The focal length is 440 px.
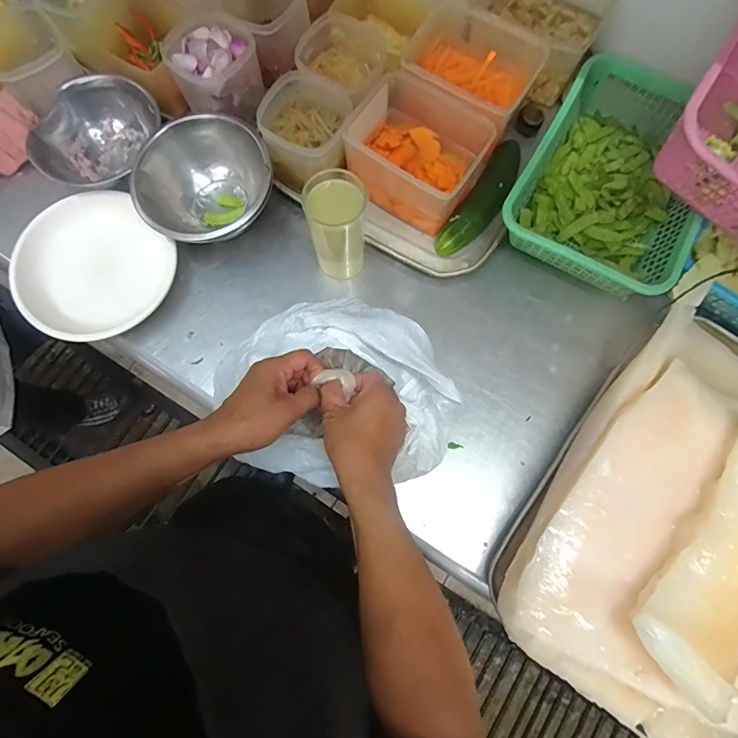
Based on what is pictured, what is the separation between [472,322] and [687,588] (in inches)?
14.38

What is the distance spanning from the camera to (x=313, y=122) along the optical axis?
0.585 m

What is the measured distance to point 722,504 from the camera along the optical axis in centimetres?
45.7

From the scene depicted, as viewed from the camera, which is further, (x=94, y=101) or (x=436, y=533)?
(x=94, y=101)

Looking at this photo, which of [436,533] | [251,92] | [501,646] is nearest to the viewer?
[436,533]

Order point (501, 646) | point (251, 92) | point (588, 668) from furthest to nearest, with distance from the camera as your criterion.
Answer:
point (501, 646) > point (251, 92) > point (588, 668)

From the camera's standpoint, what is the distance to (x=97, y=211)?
0.591m

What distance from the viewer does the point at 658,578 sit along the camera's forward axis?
447mm

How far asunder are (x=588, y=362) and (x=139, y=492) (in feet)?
1.766

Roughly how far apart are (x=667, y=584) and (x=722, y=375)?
0.253 meters

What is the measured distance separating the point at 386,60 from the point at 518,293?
0.349m

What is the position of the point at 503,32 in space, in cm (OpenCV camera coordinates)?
(18.2, -45.6, 60.2)

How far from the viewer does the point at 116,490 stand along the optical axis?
0.384 metres

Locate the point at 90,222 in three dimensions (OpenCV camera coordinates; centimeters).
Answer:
(-37.0, -19.5, 59.0)

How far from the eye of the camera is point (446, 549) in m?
0.533

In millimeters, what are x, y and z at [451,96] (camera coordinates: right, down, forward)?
(104, -345, 563)

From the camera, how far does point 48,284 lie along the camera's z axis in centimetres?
57.0

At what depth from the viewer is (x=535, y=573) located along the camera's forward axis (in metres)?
0.451

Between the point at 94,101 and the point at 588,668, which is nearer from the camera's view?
the point at 588,668

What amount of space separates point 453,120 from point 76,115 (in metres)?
0.525

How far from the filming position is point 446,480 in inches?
21.78

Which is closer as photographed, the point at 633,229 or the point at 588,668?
the point at 588,668

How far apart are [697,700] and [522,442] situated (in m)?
0.277
